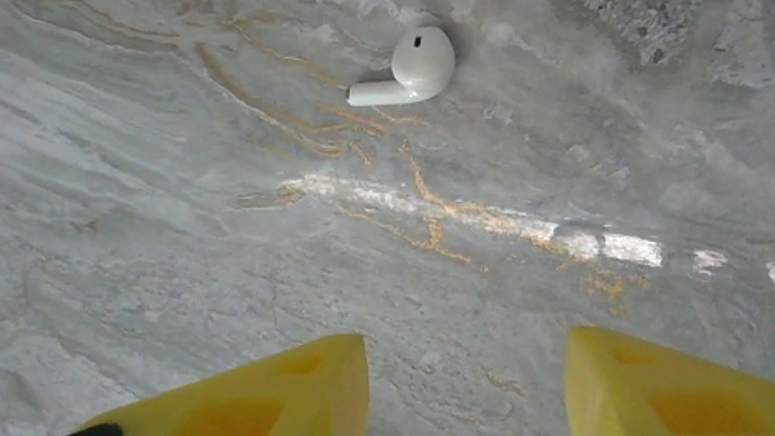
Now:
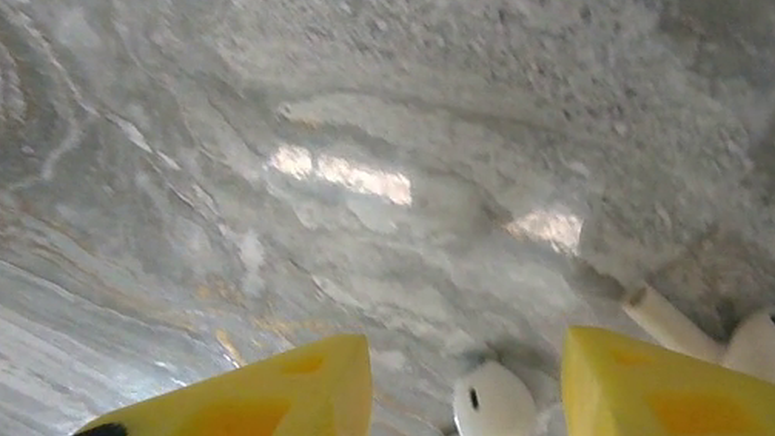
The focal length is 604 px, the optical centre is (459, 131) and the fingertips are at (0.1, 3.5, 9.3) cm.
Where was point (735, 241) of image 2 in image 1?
out of view
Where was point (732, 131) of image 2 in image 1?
out of view
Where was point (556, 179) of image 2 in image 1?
out of view
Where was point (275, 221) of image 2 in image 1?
out of view
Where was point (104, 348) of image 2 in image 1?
[112, 88]
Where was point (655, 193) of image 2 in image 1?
out of view
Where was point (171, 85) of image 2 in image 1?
out of view
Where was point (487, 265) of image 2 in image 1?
out of view
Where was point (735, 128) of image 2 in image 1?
out of view
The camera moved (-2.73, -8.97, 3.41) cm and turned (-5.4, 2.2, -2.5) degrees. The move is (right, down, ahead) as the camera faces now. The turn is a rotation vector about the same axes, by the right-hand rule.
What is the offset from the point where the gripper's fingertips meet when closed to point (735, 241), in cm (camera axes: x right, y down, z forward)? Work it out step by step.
Same point in image 1: out of view, so can't triangulate
Estimated depth ~ 9.3 cm
Right of the camera = (x - centre x) * depth / focal length = (735 - 459) * 9.3 / 604 = 4.2 cm
Down from the camera = (y - centre y) * depth / focal length = (241 - 131) * 9.3 / 604 = 1.7 cm
Offset = (right, down, depth) - fingertips = (4.2, 1.7, 9.3) - (0.1, 3.5, 9.3) = (4.1, -1.8, 0.0) cm
Would closing now pinch that exact spot? maybe
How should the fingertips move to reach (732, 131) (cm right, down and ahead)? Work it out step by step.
Same point in image 1: out of view, so can't triangulate
Estimated depth ~ 8.6 cm
Right of the camera = (x - centre x) * depth / focal length = (732 - 459) * 8.6 / 604 = 3.9 cm
Down from the camera = (y - centre y) * depth / focal length = (131 - 131) * 8.6 / 604 = 0.0 cm
Offset = (right, down, depth) - fingertips = (3.9, 0.0, 8.6) - (0.1, 3.5, 9.3) = (3.8, -3.5, -0.7) cm
Would closing now pinch that exact spot? no
